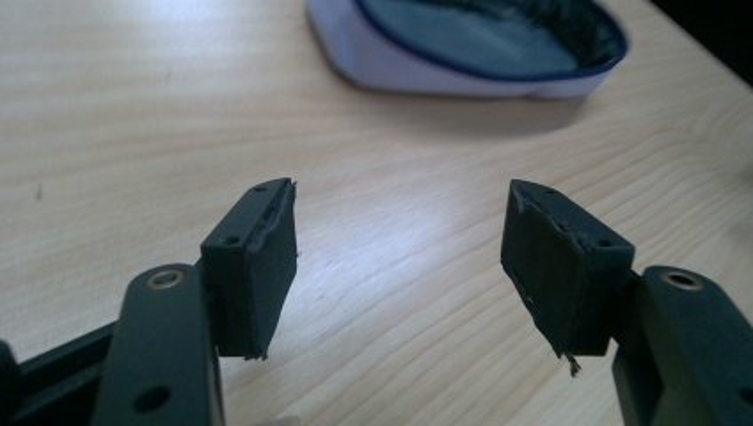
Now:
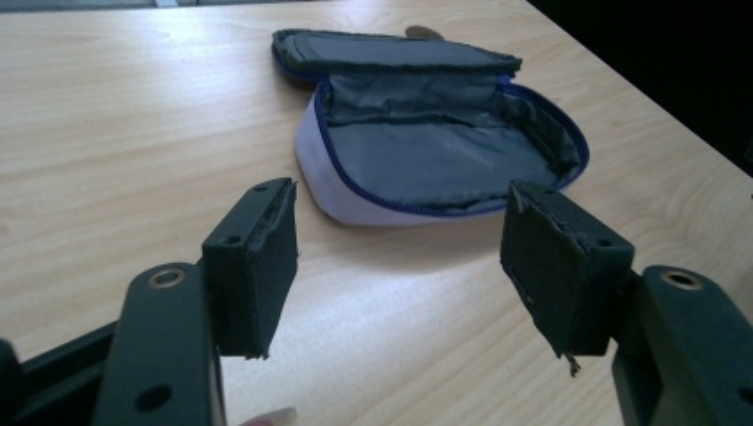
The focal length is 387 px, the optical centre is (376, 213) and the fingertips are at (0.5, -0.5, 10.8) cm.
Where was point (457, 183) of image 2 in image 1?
[482, 63]
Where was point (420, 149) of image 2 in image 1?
[444, 31]
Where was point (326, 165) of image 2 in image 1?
[345, 9]
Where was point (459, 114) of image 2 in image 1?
[486, 4]
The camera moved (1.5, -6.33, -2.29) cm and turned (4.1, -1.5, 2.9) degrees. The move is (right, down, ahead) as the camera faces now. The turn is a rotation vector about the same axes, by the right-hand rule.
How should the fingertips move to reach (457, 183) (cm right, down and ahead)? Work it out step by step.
Match in image 1: (482, 63)
Lens distortion: small
Corrected for the turn = (482, 63) rotated by (-4.1, 1.5, -2.9) degrees = (483, 88)
Parallax in y = 88 - 183 = -95 px
Pixels from centre = 88 - 213 = -125 px
Depth = (focal length * move down - pixels from centre * move ahead) / parallax = (387 * (-6.33) - (-125) * (-2.29)) / (-95) = (-2449.71 - 286.25) / (-95) = -2735.96 / (-95) = 28.8 cm
Right of the camera = (x - centre x) * depth / focal length = (457 - 376) * 28.8 / 387 = 6.0 cm
Down from the camera = (y - centre y) * depth / focal length = (183 - 213) * 28.8 / 387 = -2.2 cm
From the fingertips = (right, down, depth) - fingertips = (6.0, -2.2, 28.8) - (0.5, -0.5, 10.8) = (5.5, -1.7, 18.0) cm
Between the fingers? no
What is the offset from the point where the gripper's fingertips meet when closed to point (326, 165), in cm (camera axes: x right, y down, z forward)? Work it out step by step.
Match in image 1: (345, 9)
Lens distortion: small
Corrected for the turn = (345, 9) rotated by (-4.1, 1.5, -2.9) degrees = (347, 45)
Parallax in y = 45 - 165 = -120 px
Pixels from centre = 45 - 213 = -168 px
Depth = (focal length * move down - pixels from centre * move ahead) / parallax = (387 * (-6.33) - (-168) * (-2.29)) / (-120) = (-2449.71 - 384.72) / (-120) = -2834.43 / (-120) = 23.6 cm
Right of the camera = (x - centre x) * depth / focal length = (326 - 376) * 23.6 / 387 = -3.0 cm
Down from the camera = (y - centre y) * depth / focal length = (165 - 213) * 23.6 / 387 = -2.9 cm
From the fingertips = (right, down, depth) - fingertips = (-3.0, -2.9, 23.6) - (0.5, -0.5, 10.8) = (-3.5, -2.4, 12.8) cm
Between the fingers? no
